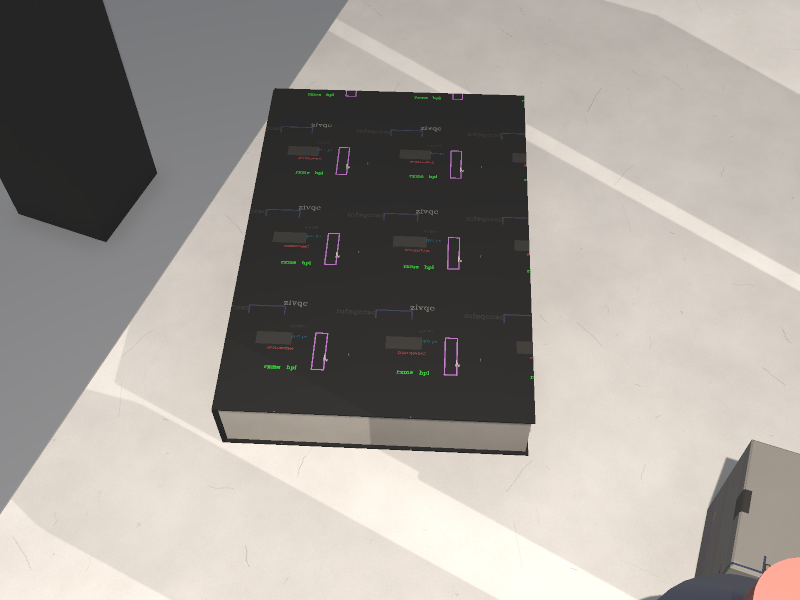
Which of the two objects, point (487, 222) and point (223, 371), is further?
point (487, 222)

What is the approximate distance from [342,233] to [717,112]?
0.284m

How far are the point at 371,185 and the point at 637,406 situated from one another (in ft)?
0.646

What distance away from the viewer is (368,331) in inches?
19.46

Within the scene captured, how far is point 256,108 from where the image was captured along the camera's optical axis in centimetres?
175.6

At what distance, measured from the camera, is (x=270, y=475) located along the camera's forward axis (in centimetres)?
48.5

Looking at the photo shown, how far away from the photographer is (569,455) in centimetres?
49.0

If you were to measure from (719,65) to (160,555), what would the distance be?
0.495m

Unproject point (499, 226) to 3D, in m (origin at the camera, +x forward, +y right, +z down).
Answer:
(0.535, 0.057, -0.042)

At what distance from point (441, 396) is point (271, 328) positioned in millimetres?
98

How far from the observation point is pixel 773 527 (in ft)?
1.265

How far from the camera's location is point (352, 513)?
47.3cm

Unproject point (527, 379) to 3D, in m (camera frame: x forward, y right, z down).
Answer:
(0.476, 0.064, 0.040)

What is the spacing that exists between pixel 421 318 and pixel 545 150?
0.183 meters

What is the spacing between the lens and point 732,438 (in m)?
0.495

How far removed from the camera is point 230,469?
0.488m

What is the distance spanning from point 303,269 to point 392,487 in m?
0.129

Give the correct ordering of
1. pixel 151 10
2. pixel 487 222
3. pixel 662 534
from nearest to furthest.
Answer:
pixel 662 534 → pixel 487 222 → pixel 151 10

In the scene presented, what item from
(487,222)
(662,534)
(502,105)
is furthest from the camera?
(502,105)

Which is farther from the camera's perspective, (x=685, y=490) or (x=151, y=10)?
(x=151, y=10)

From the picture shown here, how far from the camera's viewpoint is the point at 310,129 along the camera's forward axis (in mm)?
582

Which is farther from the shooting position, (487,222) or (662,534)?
(487,222)

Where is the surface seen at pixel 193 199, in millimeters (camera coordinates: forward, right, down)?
(1625, -356, -173)
